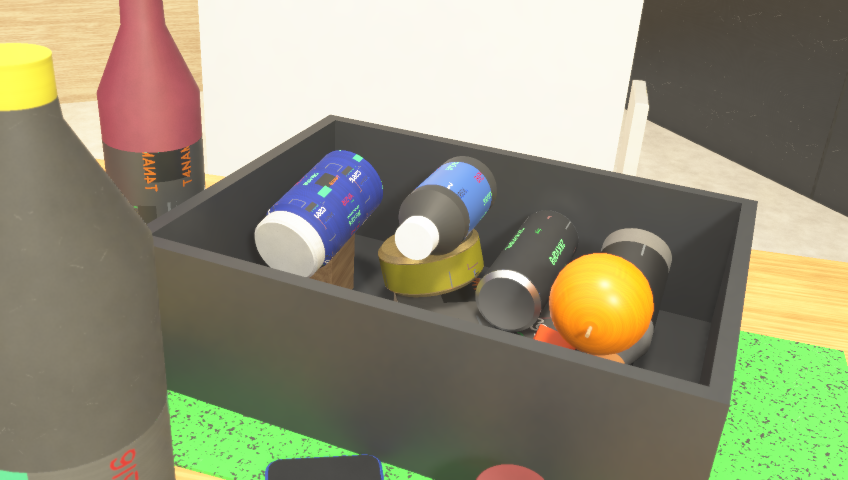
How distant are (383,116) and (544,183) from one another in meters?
1.046

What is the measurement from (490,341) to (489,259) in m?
0.319

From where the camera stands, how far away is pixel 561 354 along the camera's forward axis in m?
0.490

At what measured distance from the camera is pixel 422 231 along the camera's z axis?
0.619 m

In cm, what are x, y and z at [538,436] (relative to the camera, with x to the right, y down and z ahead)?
(6.9, 11.9, 51.6)

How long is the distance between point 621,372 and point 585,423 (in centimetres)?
4.2

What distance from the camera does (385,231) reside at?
2.783 feet

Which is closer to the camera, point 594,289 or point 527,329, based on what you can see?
point 594,289

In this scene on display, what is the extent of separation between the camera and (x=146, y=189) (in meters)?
0.653

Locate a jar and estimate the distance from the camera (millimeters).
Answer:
[319, 214], 651 millimeters

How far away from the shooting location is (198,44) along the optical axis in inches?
137.71

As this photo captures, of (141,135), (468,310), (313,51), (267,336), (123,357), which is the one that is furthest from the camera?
(313,51)

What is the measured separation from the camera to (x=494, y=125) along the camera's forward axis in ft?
5.685

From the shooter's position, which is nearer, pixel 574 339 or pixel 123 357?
pixel 123 357

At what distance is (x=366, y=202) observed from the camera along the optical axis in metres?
0.696

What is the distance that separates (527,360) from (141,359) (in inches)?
9.09

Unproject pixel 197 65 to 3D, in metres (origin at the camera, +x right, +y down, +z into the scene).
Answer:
(-0.940, -0.724, 3.534)

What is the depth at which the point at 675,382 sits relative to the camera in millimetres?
473
